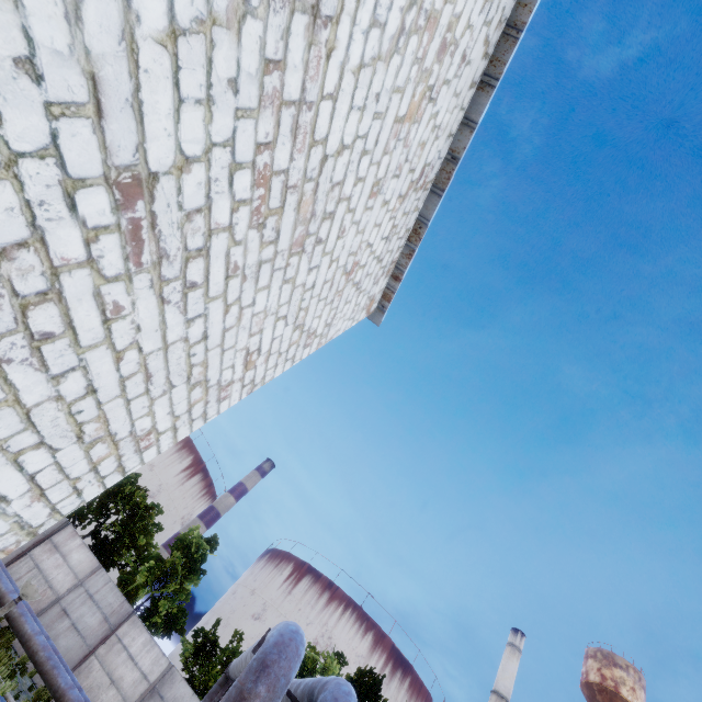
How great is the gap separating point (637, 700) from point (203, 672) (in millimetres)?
63361

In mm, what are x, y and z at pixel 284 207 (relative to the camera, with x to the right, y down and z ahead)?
(-749, -1615, 3961)

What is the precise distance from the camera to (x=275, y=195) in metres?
3.73

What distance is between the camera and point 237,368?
5.42 m

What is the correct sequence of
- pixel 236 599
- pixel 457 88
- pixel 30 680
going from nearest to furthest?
pixel 457 88
pixel 30 680
pixel 236 599

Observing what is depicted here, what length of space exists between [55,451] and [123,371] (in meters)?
1.06

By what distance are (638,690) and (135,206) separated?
79094 millimetres

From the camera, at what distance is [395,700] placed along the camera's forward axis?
215ft

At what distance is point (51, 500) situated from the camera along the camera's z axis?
4012 millimetres

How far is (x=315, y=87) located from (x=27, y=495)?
5015mm

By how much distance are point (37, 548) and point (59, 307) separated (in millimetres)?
22026

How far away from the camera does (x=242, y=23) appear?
2.44 metres

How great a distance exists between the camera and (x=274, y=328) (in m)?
5.55

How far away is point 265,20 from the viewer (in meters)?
2.54

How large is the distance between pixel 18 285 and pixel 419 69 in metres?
4.70

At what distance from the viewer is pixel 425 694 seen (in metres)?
69.8

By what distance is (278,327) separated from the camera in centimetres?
562

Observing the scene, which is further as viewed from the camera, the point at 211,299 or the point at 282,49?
the point at 211,299

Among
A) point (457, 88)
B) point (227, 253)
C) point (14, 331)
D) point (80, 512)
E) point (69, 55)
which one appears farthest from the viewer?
point (80, 512)

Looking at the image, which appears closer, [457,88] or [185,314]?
[185,314]

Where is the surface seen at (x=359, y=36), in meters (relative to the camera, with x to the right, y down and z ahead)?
(0.08, -2.93, 3.28)

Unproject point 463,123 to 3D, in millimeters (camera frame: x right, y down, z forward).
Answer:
(1937, -3921, 6047)

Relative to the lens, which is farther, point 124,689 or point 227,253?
point 124,689
